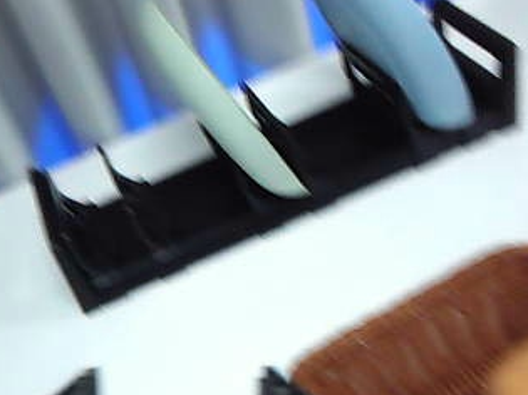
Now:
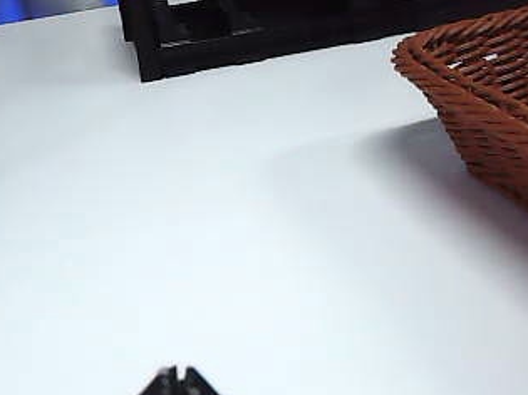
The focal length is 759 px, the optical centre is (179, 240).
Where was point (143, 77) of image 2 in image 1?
[82, 306]
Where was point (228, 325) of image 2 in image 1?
out of view
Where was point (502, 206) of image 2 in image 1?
out of view
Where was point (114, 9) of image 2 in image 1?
hidden
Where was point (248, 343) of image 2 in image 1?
out of view
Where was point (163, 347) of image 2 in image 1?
out of view
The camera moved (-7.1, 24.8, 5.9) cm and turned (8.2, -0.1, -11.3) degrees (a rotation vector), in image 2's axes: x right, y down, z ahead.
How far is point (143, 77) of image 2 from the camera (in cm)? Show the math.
In image 1: (82, 306)
Lens distortion: small
Corrected for the turn = (82, 306) rotated by (-8.2, 0.1, 11.3) degrees = (59, 396)
Disparity in y = 396 - 77 = 319 px
Pixels from centre = 396 - 240 = 156 px
Depth = (focal length * move down - pixels from centre * move ahead) / disparity = (759 * 24.8 - 156 * 5.9) / 319 = (18823.2 - 920.4) / 319 = 17902.8 / 319 = 56.1 cm
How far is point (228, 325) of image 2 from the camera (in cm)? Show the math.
In image 1: out of view, so can't triangulate
Estimated depth ~ 31.4 cm
